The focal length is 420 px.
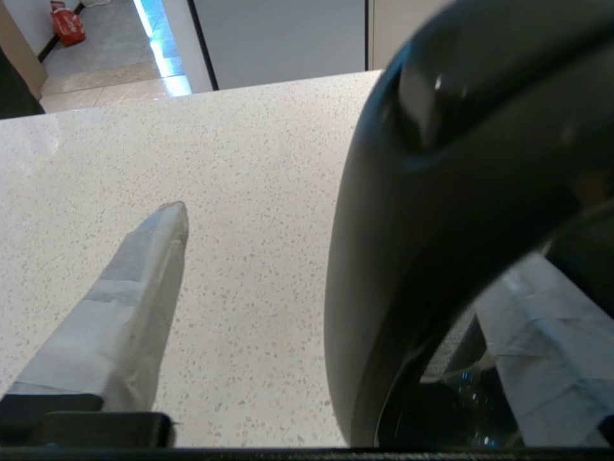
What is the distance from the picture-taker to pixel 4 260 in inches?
14.51

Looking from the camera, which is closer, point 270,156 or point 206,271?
point 206,271

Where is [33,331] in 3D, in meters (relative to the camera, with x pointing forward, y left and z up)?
(0.314, 0.216, -0.080)

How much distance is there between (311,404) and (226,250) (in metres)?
0.15

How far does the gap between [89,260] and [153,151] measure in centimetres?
15.6

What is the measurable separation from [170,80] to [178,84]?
9.5 cm

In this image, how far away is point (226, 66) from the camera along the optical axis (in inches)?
72.33

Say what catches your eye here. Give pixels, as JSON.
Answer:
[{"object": "handle", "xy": [446, 193]}]

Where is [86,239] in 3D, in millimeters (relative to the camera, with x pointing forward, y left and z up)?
(378, 207, -8)

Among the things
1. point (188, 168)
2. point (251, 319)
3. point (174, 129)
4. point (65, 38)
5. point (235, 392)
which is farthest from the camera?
point (65, 38)

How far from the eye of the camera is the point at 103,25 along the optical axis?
3.35 meters

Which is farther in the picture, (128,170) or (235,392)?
(128,170)

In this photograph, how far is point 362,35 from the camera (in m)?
1.77

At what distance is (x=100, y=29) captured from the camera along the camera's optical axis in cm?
332.0

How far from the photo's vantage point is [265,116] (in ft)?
1.59

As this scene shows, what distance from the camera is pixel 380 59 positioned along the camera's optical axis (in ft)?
6.05

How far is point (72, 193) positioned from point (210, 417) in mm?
293

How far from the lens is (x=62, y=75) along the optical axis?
287.1cm
